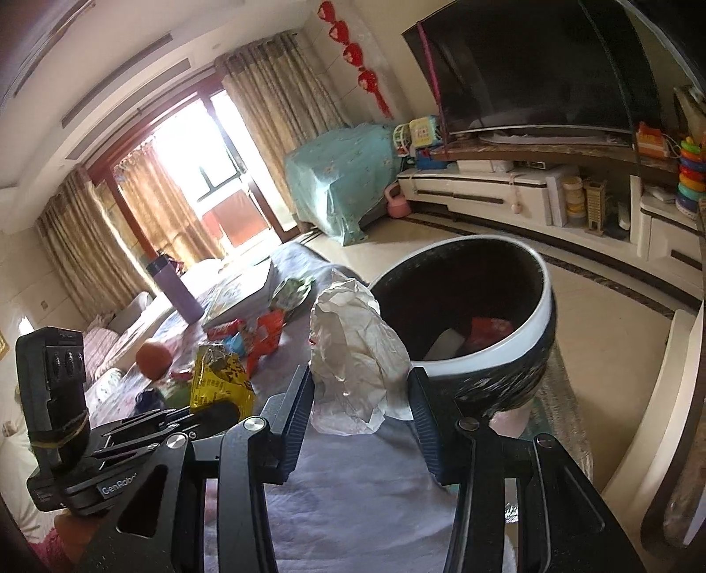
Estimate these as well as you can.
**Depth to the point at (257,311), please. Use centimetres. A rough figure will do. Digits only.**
46

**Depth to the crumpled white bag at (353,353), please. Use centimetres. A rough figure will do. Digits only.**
12

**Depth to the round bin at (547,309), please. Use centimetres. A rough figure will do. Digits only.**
18

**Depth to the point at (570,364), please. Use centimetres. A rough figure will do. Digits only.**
55

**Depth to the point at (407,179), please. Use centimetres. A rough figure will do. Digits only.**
160

